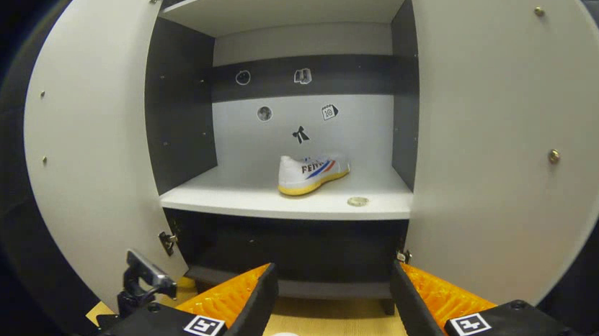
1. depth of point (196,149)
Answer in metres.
0.55 m from the camera.
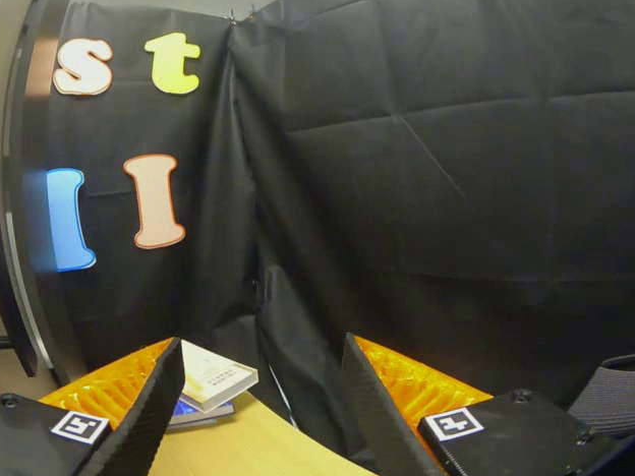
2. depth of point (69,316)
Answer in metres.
0.66 m from the camera.
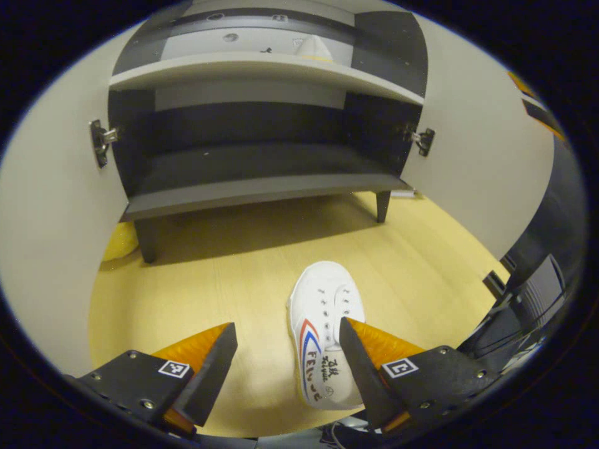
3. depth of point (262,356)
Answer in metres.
0.19 m from the camera.
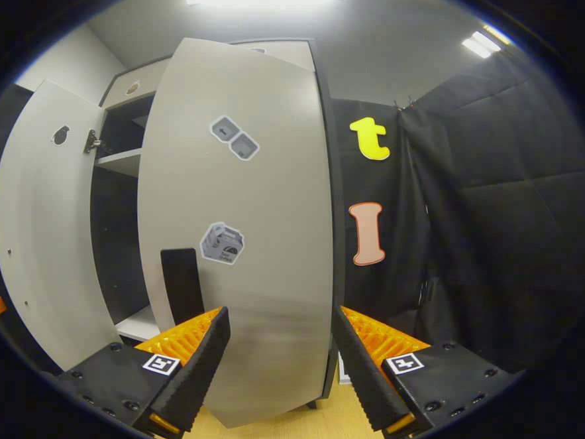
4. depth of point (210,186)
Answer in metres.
0.26 m from the camera.
